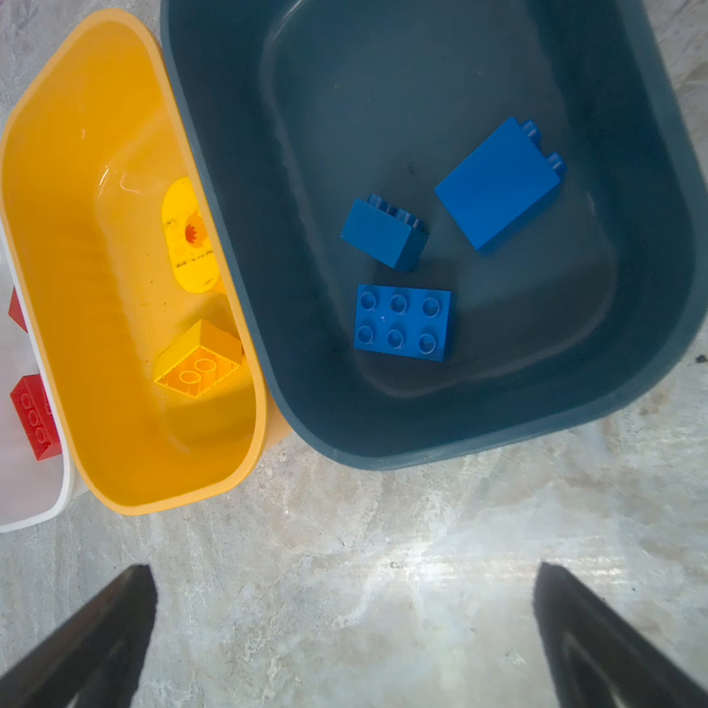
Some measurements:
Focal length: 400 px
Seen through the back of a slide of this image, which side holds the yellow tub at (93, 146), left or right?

right

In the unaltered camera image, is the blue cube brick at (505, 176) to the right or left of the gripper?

right

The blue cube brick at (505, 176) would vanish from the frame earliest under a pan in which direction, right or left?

left

